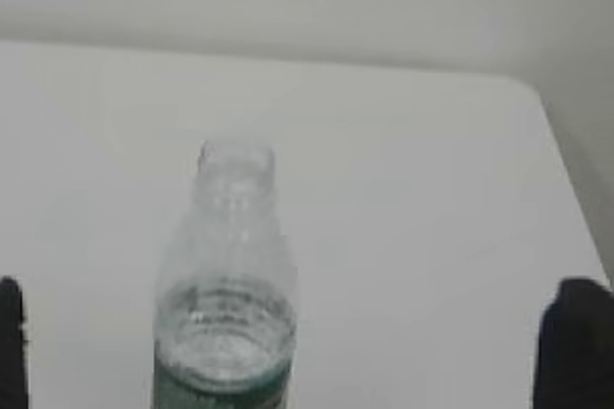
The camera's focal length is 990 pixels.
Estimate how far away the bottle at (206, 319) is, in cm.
40.8
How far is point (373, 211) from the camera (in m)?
0.63
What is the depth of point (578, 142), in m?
0.81
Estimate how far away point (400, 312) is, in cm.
55.8
